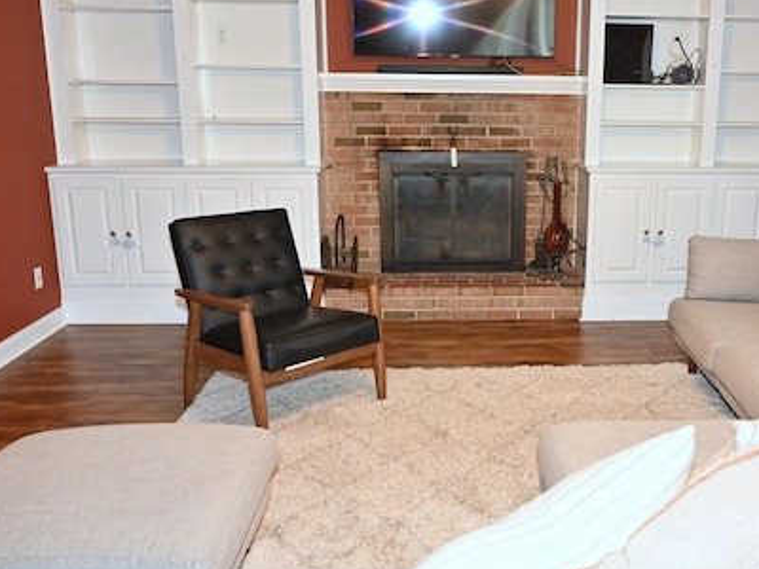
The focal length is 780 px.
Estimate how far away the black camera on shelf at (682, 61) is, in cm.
519.5
